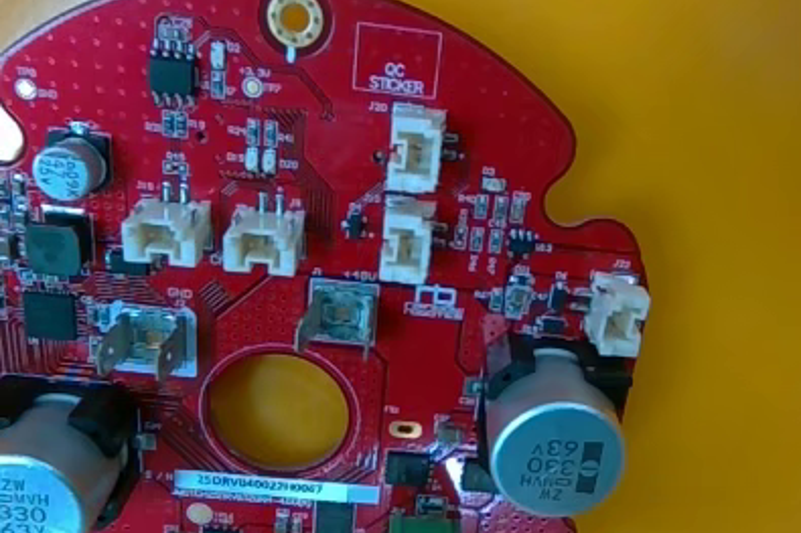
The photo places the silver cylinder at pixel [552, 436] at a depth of 3.5 inches.
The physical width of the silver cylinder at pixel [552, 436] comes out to 0.7 inches.
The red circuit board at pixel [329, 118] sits 3.5 inches from the camera.
